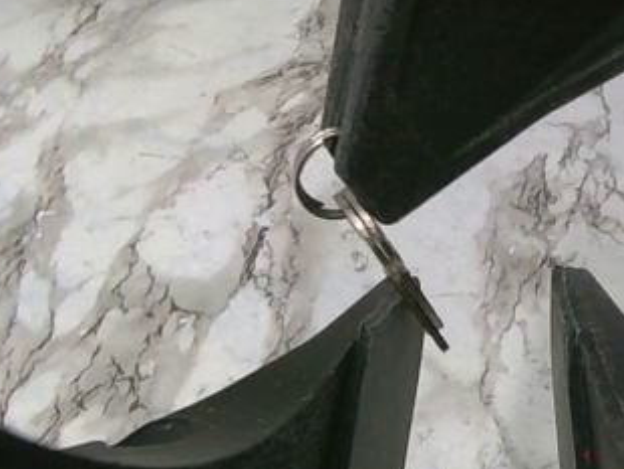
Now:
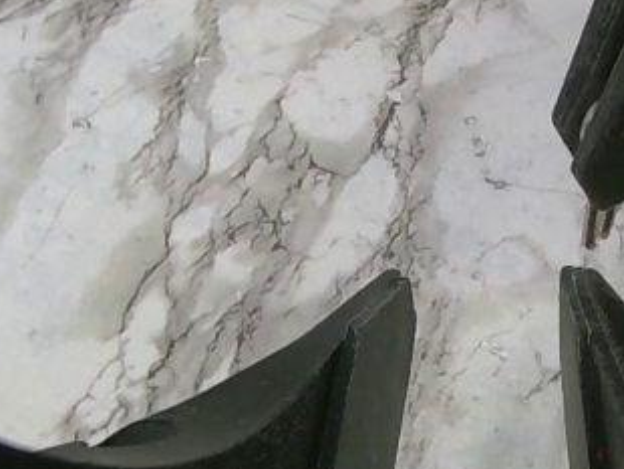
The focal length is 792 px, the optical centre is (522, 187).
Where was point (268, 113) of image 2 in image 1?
[122, 260]
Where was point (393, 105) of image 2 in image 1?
[262, 231]
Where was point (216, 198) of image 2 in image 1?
[62, 362]
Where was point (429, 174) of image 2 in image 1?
[307, 298]
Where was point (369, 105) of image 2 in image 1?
[235, 235]
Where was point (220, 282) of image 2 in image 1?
hidden
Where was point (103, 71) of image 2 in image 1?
out of view
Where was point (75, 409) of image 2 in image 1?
out of view
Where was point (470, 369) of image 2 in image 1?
out of view
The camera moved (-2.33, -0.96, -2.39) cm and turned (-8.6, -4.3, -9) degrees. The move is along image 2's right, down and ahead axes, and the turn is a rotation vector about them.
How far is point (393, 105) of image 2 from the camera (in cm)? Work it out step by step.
Match in image 1: (262, 231)
Lens distortion: small
Without the rotation = (262, 231) rotated by (8.6, 4.3, 9) degrees = (330, 77)
Shift in x = 330 - 393 = -63 px
Pixels from centre = 330 - 522 = -192 px
Depth = (focal length × move right - pixels from centre × move ahead) / shift = (792 × (-2.33) - (-192) × (-2.39)) / (-63) = (-1845.36 - 458.88) / (-63) = -2304.24 / (-63) = 36.6 cm
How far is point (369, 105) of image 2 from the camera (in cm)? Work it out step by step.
Match in image 1: (235, 235)
Lens distortion: small
Without the rotation = (235, 235) rotated by (8.6, 4.3, 9) degrees = (304, 76)
Shift in x = 304 - 369 = -65 px
Pixels from centre = 304 - 522 = -218 px
Depth = (focal length × move right - pixels from centre × move ahead) / shift = (792 × (-2.33) - (-218) × (-2.39)) / (-65) = (-1845.36 - 521.02) / (-65) = -2366.38 / (-65) = 36.4 cm
